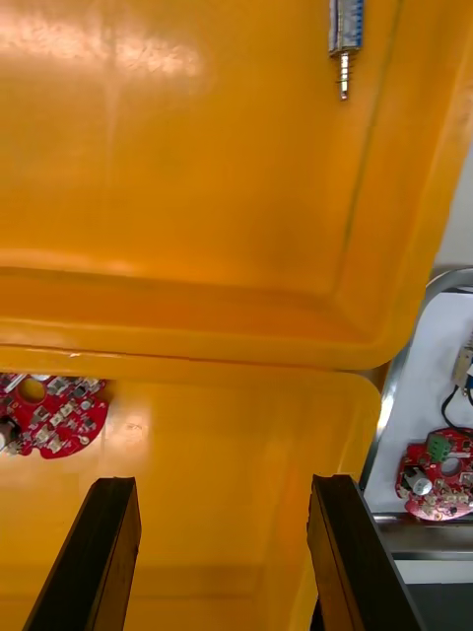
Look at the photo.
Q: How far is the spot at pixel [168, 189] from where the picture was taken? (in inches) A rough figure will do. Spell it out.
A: Nine inches.
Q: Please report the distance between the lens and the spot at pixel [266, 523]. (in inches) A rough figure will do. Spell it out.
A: Thirteen inches.
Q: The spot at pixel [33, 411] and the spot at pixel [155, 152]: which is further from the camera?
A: The spot at pixel [33, 411].
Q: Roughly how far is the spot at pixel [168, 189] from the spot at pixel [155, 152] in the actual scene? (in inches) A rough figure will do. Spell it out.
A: One inch.
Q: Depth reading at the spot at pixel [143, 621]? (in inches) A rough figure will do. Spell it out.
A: Thirteen inches.
